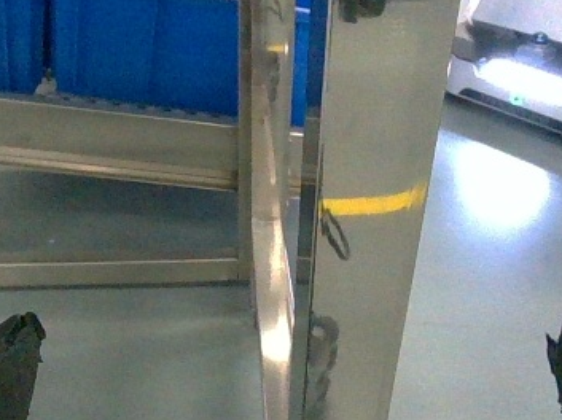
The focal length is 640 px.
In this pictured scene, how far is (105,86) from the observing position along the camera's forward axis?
87.7 centimetres

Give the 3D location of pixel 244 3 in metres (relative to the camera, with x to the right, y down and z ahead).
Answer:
(-0.043, -0.239, 0.731)

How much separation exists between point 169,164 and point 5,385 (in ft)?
2.691

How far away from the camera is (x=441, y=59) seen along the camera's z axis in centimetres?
19.4

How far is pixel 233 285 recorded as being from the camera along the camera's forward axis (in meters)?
1.000

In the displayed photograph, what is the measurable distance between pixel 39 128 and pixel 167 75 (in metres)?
0.190

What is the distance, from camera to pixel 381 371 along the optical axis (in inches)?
10.71

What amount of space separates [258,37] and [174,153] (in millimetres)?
234

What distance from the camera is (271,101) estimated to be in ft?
2.444

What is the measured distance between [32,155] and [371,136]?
2.491 ft

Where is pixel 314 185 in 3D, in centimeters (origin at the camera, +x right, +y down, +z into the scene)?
(1.1, -0.8, 22.0)

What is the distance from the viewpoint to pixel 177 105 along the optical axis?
90.9 cm

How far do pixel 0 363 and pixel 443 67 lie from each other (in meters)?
0.154

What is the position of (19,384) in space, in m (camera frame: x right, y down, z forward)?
(-0.039, 0.026, 0.094)

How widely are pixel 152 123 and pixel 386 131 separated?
687mm

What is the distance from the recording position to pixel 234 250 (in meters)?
0.955

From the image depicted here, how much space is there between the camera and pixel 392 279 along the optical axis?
0.793ft

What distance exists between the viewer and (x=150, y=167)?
894 millimetres
